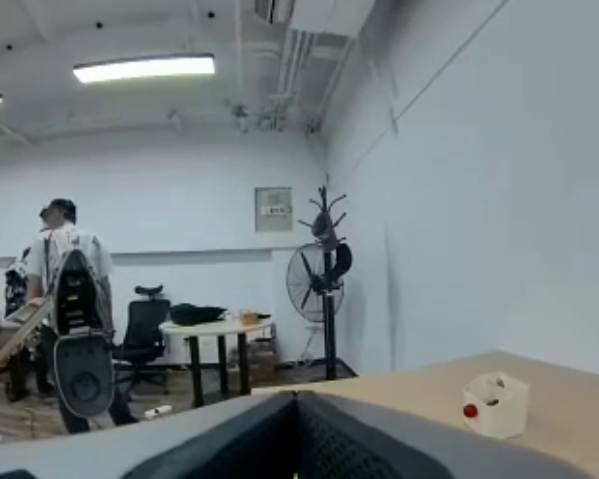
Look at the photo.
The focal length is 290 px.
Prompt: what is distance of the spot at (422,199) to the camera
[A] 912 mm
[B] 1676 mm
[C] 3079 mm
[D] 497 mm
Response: B

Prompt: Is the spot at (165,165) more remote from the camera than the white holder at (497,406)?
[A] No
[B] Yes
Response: B

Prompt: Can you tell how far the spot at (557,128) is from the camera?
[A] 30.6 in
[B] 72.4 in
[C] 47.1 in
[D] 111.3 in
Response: A

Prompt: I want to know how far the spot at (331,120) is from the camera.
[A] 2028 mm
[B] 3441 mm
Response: B

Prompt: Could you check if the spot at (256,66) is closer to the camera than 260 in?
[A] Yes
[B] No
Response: A

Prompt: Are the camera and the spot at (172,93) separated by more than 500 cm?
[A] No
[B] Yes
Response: A

